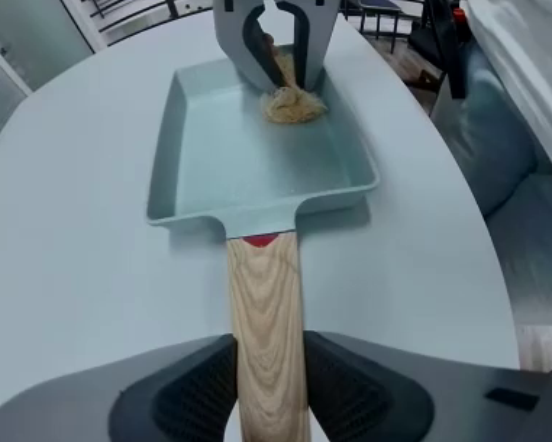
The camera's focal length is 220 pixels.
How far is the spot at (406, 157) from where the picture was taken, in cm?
18.7 centimeters
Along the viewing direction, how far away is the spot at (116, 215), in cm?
17.8 centimeters
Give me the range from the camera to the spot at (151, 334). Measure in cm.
13.4 centimeters
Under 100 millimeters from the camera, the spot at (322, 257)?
nope
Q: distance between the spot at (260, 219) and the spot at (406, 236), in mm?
116 millimeters
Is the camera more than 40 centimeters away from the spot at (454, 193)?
nope
